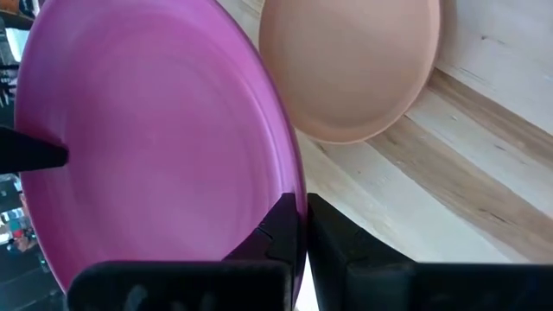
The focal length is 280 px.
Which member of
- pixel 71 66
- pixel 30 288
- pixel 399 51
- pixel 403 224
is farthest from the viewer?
pixel 30 288

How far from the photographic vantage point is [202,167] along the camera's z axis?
14.4 cm

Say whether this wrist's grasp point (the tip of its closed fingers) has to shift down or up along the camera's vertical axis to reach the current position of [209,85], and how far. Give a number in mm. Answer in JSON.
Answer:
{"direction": "up", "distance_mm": 52}

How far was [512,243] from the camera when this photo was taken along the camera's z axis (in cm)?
21.0

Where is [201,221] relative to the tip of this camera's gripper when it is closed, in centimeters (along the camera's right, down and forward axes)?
(-5.2, 1.5, 4.2)

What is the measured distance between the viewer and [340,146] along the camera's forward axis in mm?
298

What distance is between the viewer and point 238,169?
13.3cm

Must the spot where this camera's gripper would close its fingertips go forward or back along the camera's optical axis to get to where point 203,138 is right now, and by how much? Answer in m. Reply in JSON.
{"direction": "forward", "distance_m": 0.030}

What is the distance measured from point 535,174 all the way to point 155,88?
0.822 feet

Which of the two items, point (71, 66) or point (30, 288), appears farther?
point (30, 288)

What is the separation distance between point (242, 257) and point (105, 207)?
15.8 cm

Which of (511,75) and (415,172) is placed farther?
(415,172)

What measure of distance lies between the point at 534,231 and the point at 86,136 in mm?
314

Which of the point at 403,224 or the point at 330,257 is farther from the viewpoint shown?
the point at 403,224

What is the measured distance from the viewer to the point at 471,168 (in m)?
0.217

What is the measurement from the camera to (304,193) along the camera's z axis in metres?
0.093

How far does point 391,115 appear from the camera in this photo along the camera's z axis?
0.245 m

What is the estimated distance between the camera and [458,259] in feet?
0.793

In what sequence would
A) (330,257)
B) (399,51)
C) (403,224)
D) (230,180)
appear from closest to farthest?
(330,257) < (230,180) < (399,51) < (403,224)

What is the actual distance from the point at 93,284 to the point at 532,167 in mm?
253

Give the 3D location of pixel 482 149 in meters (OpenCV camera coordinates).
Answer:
(0.154, -0.007, 0.209)

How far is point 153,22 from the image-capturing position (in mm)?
131

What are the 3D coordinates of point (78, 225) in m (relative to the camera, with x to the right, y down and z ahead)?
(-0.131, 0.045, 0.182)

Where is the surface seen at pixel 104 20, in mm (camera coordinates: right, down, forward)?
(-88, -70, 140)

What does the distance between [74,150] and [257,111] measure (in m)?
0.141

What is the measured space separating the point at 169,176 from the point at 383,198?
207mm

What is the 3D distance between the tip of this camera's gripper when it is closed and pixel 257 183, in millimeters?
28
